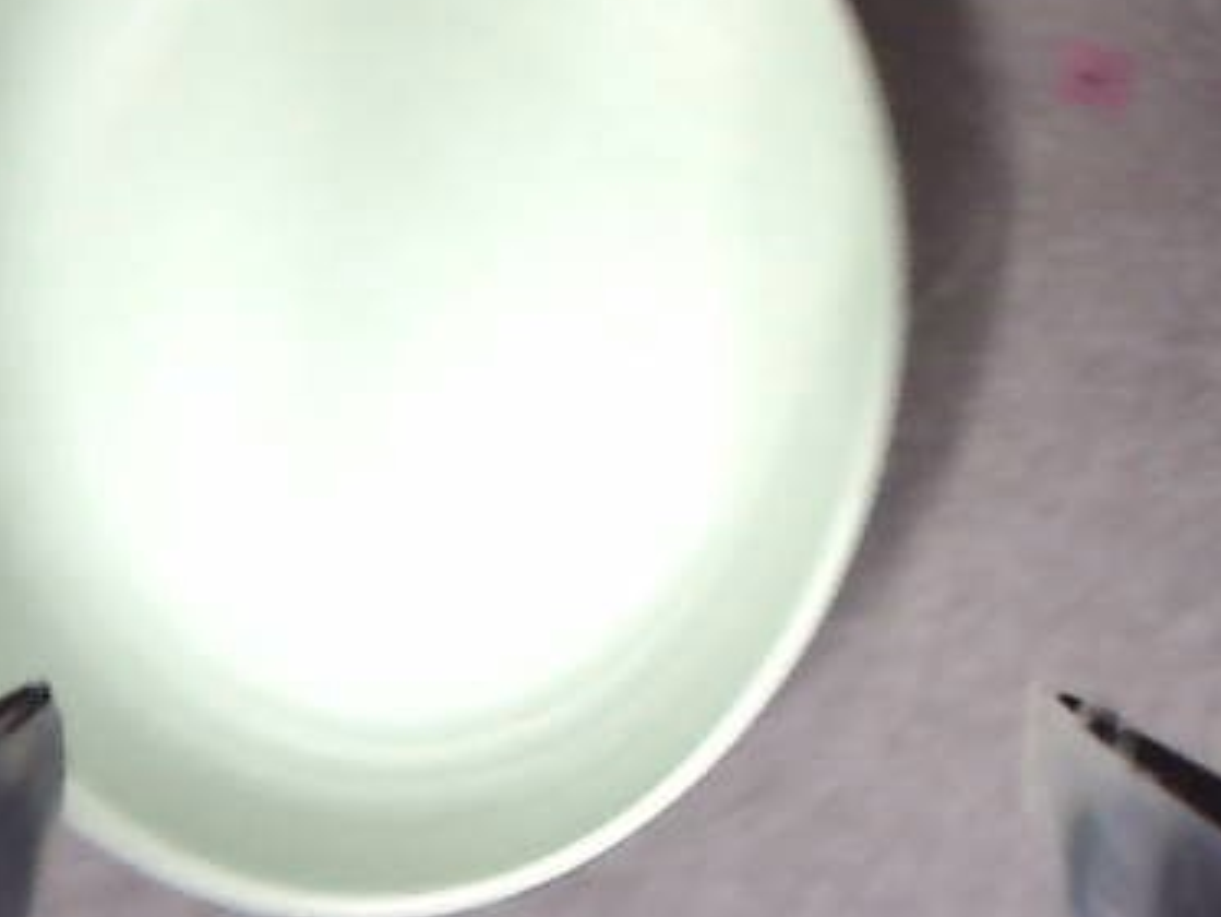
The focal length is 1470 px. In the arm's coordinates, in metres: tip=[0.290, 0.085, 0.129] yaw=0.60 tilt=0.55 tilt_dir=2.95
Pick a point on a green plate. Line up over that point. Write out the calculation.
Green plate: at (371, 365)
Going straight down, the gripper lands at: (819, 626)
Gap right in the picture ~ -0.088 m
Gap up in the picture ~ 0.042 m
Picture right, in the arm's axes = (cos(yaw), sin(yaw)) = (cos(0.60), sin(0.60)) = (0.825, 0.565)
Picture up, in the arm's axes = (-sin(yaw), cos(yaw)) = (-0.565, 0.825)
Move = gap right * picture right + gap up * picture up = -0.088 * (0.825, 0.565) + 0.042 * (-0.565, 0.825) = (-0.096, -0.015) m
New position = tip + move = (0.290, 0.085) + (-0.096, -0.015) = (0.194, 0.070) m
Distance to move = sqrt((-0.096)**2 + (-0.015)**2) = 0.097 m
Lined up before the move (within 0.02 m)? 0.097 >= 0.02, so no
